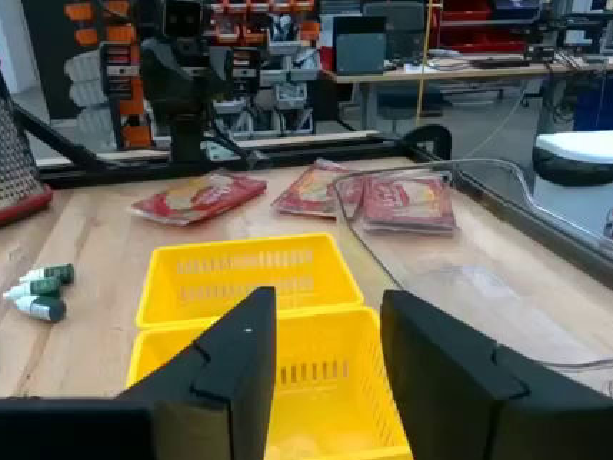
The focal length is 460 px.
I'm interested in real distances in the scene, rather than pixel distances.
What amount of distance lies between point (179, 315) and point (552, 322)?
306 millimetres

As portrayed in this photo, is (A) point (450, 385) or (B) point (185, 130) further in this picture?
(B) point (185, 130)

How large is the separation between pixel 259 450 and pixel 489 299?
1.233 feet

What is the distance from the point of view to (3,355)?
0.347m

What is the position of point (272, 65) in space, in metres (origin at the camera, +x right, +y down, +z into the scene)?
(-0.165, -0.783, 2.210)

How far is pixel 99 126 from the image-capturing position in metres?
2.455

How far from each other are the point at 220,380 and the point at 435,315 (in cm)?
4.6

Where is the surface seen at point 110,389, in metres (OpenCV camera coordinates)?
(-0.136, 0.111, 0.318)

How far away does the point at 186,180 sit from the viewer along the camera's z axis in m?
0.700

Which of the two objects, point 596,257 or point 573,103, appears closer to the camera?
point 596,257

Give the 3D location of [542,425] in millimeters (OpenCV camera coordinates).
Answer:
(26, 21, 53)

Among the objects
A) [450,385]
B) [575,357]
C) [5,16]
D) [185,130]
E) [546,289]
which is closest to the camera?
[450,385]

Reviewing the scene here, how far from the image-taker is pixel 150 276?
1.138ft

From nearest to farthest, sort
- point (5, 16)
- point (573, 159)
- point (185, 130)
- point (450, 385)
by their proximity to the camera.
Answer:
point (450, 385), point (185, 130), point (573, 159), point (5, 16)

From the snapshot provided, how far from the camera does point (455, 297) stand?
42.0 cm

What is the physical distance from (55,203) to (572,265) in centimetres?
63.1

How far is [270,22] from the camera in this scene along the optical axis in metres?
2.172

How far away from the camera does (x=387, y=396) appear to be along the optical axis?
279 mm

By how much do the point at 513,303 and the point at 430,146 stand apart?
17.39 inches

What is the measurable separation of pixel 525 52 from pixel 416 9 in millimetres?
645

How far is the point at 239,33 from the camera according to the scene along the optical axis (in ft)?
7.089

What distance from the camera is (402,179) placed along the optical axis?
0.622 m

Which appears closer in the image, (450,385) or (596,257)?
(450,385)
